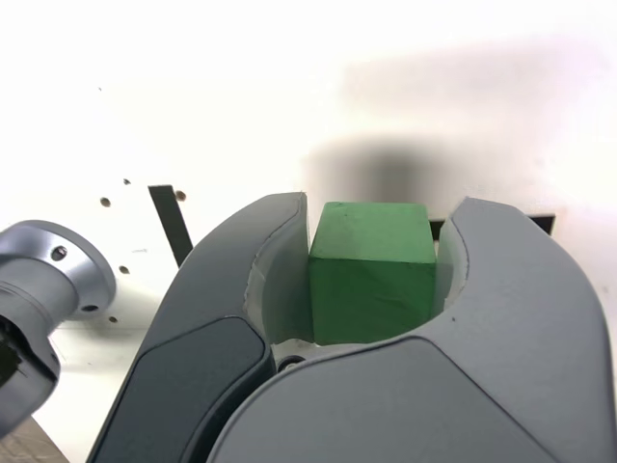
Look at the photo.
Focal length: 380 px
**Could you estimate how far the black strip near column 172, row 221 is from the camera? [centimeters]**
29.6 cm.

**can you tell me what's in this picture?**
a grey robot gripper is holding a green block above a white surface with black strips and small holes, with a round silver and grey metal part off to the left.

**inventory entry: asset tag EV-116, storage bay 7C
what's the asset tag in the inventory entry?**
the asset tag is EV-116.

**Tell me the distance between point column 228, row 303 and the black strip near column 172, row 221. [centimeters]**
23.7 cm.

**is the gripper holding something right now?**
yes, it's got something held between its fingers.

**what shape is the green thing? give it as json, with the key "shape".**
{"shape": "cube"}

